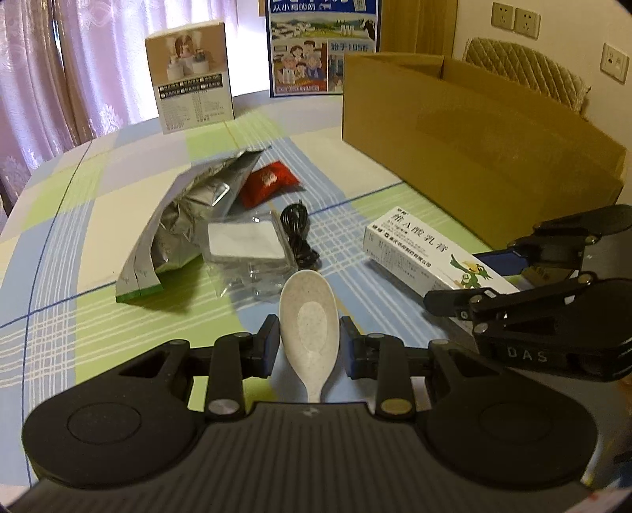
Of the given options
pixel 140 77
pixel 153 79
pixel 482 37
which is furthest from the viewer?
pixel 140 77

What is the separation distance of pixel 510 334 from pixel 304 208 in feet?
0.694

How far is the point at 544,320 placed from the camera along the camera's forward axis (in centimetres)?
8.7

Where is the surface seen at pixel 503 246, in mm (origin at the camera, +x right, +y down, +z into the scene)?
(173, -5, 226)

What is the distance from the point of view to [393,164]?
1.046ft

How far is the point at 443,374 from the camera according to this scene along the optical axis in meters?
0.072

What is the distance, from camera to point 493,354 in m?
0.103

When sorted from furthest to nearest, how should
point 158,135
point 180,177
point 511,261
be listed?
point 158,135, point 180,177, point 511,261

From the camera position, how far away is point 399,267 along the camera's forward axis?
192 mm

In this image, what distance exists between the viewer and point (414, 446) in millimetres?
47

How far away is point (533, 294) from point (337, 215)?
0.648 feet

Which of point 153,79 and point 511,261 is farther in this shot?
point 153,79

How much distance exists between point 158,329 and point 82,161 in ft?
1.363

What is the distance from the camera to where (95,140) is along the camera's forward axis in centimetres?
45.2

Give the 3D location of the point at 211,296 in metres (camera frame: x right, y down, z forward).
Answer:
(-0.074, 0.033, 0.211)

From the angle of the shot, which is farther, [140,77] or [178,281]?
[140,77]

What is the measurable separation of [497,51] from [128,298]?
982 mm

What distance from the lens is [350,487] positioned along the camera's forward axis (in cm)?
3.8

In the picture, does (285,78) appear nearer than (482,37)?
Yes

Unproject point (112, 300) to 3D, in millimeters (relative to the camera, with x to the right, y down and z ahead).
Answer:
(-166, 41, 204)

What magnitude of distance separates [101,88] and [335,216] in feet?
4.220

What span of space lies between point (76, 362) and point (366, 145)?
37.7 cm

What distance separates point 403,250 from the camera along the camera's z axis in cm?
18.6
